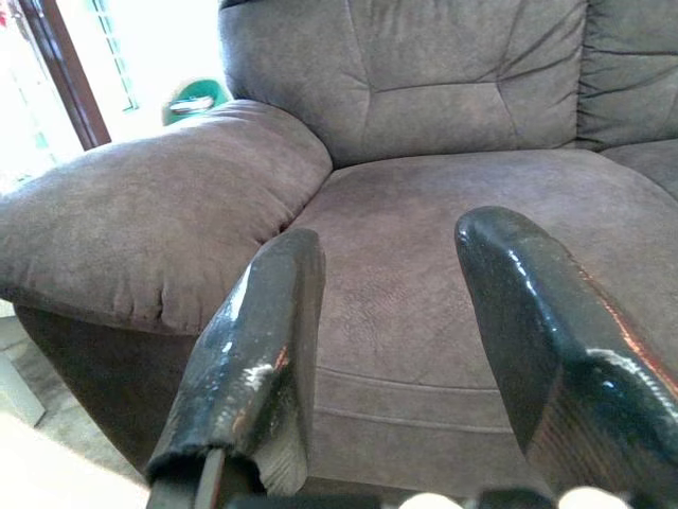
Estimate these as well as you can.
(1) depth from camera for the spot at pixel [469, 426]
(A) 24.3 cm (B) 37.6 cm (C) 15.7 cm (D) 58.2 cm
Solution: (B) 37.6 cm
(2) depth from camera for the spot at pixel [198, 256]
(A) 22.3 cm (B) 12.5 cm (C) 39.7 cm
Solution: (C) 39.7 cm
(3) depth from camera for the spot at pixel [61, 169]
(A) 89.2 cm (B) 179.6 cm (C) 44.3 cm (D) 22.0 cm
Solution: (C) 44.3 cm
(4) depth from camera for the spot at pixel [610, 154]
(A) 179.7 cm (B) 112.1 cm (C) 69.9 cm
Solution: (C) 69.9 cm
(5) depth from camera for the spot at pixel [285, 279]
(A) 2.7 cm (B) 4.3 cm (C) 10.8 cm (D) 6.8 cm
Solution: (D) 6.8 cm
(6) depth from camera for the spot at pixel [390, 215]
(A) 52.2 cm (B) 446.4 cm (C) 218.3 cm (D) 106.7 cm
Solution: (A) 52.2 cm
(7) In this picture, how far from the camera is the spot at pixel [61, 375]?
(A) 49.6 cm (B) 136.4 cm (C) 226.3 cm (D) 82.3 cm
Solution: (A) 49.6 cm
